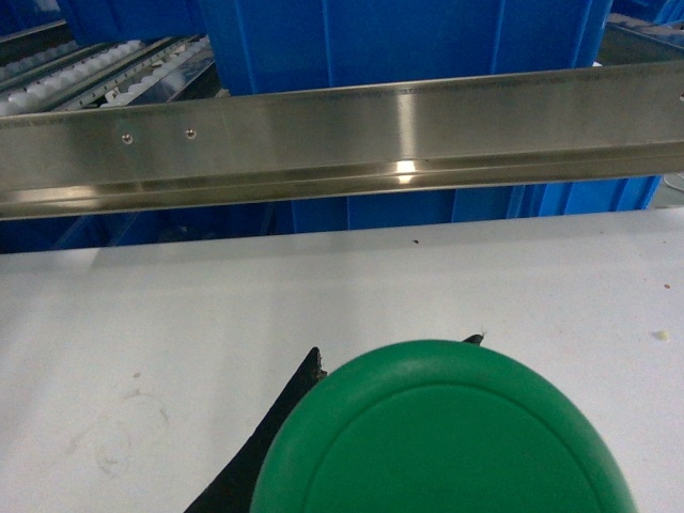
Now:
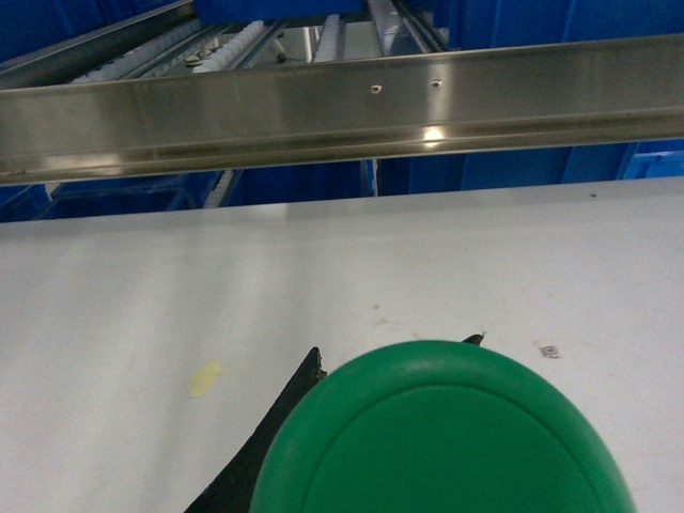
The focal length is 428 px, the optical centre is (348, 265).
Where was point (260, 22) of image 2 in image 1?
[135, 42]
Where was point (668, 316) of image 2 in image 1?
hidden
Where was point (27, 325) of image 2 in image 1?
out of view
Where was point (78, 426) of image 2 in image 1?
out of view
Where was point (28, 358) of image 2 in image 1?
out of view
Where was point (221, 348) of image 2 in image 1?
out of view
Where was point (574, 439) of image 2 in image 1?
on the gripper
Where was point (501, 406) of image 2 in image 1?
on the gripper
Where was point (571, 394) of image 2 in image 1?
hidden
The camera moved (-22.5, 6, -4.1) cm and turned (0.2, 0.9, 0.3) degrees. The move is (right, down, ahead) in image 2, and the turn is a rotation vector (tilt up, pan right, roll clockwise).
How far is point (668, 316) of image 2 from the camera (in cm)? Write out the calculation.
Match in image 1: hidden, so can't triangulate
Depth by eye ≈ 38.9 cm
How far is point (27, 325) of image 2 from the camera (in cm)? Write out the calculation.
Match in image 1: out of view, so can't triangulate
Depth by eye ≈ 44.2 cm
